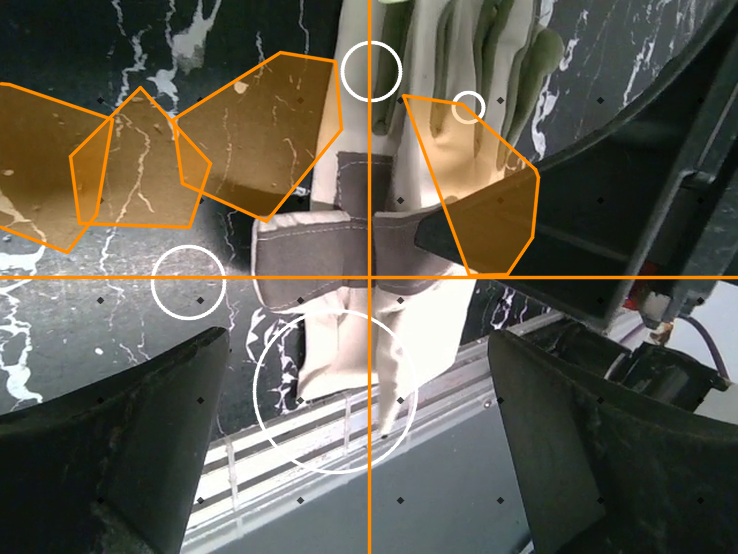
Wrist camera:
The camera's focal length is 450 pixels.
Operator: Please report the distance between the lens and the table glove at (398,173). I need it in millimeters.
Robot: 239
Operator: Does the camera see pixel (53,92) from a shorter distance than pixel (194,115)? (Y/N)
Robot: Y
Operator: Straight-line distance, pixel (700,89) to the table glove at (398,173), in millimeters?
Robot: 135
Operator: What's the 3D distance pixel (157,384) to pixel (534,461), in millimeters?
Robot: 91
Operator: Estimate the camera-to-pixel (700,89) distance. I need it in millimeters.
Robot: 130
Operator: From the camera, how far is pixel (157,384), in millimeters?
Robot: 98
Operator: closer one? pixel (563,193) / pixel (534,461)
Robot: pixel (534,461)
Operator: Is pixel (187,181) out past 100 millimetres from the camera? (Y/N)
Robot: Y
